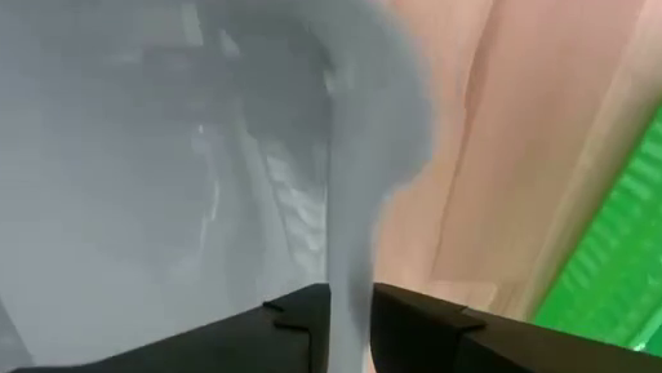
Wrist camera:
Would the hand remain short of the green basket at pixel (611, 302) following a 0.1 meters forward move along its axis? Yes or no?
no
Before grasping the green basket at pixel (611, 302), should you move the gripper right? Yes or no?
yes
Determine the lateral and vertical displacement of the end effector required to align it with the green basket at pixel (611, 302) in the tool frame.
0.110 meters right, then 0.028 meters down
